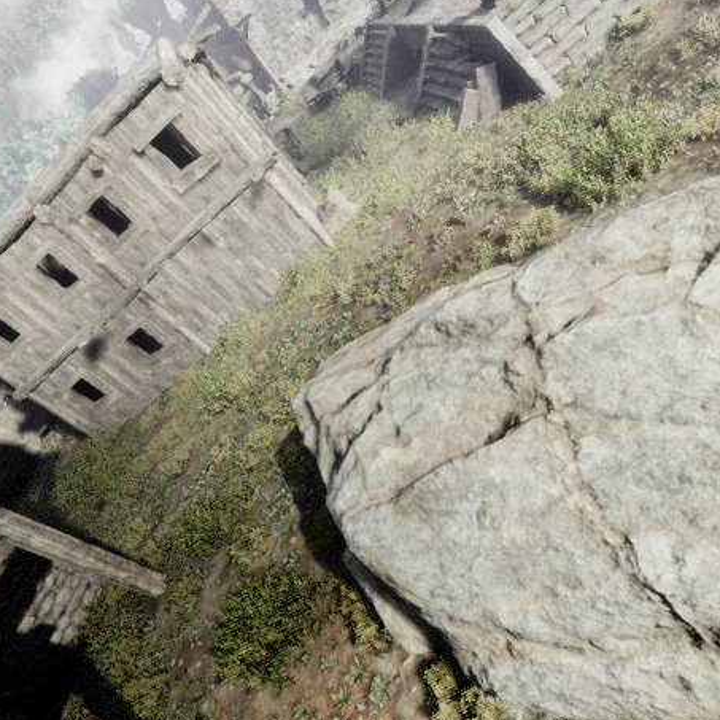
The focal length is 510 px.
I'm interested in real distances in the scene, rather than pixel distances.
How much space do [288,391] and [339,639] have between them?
5018 millimetres

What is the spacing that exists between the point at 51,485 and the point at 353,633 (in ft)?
45.4

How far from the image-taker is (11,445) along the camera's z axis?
1887 cm

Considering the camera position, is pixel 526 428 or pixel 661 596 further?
pixel 526 428

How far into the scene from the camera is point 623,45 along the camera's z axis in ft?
36.3

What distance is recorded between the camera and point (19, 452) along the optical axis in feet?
62.3

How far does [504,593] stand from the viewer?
13.9 ft

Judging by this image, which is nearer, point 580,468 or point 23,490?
point 580,468

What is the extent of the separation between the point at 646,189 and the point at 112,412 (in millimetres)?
14256

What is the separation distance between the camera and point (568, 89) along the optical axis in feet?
37.8

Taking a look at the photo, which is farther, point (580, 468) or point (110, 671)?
point (110, 671)

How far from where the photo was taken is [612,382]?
159 inches

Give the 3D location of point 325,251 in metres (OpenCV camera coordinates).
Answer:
(-0.96, -2.81, 13.79)

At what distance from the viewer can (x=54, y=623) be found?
919cm

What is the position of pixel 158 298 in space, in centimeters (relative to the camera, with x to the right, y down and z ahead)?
(-541, -160, 1353)

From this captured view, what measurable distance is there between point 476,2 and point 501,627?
15210 mm

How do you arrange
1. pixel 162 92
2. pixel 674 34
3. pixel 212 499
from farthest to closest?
pixel 162 92, pixel 674 34, pixel 212 499

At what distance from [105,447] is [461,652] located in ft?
43.4

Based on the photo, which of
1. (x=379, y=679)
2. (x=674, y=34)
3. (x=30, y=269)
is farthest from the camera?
(x=30, y=269)

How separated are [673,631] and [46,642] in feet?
34.0

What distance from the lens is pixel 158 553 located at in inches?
376

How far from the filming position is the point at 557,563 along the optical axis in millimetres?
3991

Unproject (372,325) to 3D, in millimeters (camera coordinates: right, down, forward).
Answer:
(228, -635, 10019)
